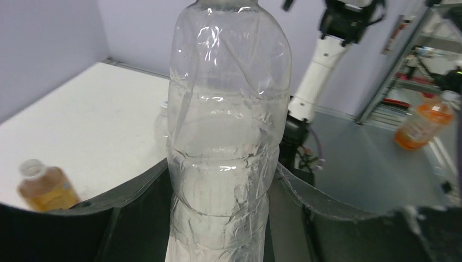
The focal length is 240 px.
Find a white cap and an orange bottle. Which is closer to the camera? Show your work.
White cap: pixel (32, 168), depth: about 36.3 cm
Orange bottle: pixel (432, 117), depth: about 68.5 cm
Depths: 36.3 < 68.5
Closer to the camera: white cap
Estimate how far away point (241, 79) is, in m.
0.093
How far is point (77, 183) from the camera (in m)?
0.546
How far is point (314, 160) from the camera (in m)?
0.684
